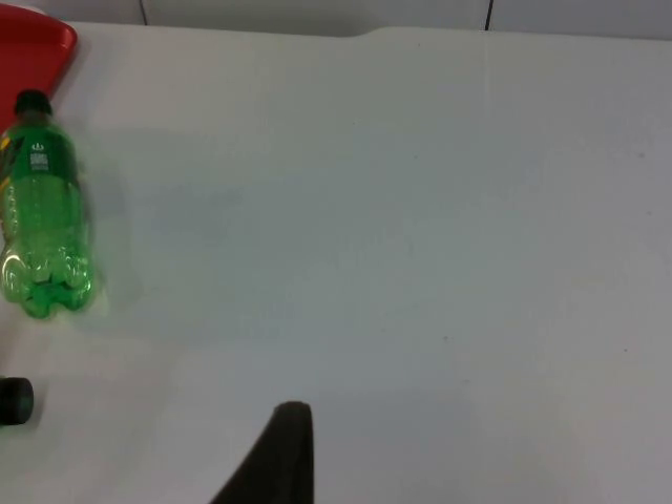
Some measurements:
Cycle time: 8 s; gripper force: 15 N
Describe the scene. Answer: A mostly empty white surface has a green plastic bottle lying near its left edge. Part of a red object shows in the top left corner, and dark parts that look like gripper fingers show at the lower left and bottom.
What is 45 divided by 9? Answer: 45 divided by 9 is 5.
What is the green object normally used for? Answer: It is a bottle, normally used for holding a drink.
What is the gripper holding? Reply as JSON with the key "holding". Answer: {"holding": null}
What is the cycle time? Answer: 8 s
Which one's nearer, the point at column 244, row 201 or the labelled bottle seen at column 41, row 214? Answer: The labelled bottle seen at column 41, row 214.
